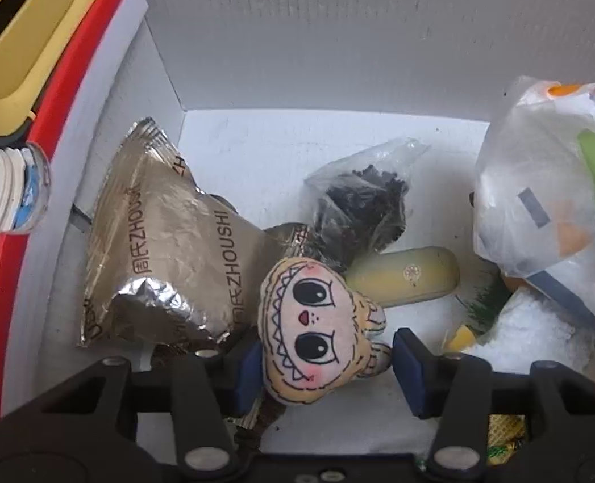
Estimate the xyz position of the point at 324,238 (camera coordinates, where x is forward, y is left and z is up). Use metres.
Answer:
(0.179, -0.011, 0.001)

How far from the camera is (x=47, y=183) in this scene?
0.11 meters

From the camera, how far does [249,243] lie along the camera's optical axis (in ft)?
0.56

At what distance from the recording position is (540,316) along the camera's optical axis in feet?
0.46

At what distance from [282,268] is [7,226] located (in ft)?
0.52

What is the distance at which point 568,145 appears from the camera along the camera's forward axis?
0.11 meters

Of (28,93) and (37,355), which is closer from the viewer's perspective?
(37,355)

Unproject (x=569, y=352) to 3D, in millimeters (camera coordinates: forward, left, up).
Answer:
(135, -103, -43)

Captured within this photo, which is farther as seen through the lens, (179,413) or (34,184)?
(34,184)

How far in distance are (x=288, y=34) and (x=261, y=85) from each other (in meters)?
0.04

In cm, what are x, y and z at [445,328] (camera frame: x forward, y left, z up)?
(18.8, -6.9, -4.1)

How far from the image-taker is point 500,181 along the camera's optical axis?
5.18 inches

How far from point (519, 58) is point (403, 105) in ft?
0.23

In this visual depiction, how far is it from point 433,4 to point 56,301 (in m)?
0.18

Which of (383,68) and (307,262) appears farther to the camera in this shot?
(383,68)

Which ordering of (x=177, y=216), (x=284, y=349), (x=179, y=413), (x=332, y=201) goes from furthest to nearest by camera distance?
(x=332, y=201) → (x=177, y=216) → (x=284, y=349) → (x=179, y=413)

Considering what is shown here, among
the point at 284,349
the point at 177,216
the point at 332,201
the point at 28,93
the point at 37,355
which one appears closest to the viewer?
the point at 37,355

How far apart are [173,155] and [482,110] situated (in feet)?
0.55

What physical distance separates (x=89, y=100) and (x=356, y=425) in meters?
0.17

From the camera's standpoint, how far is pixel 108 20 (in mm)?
135

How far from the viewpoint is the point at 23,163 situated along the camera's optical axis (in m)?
0.21

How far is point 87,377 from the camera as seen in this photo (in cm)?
9.0

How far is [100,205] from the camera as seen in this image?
145 mm
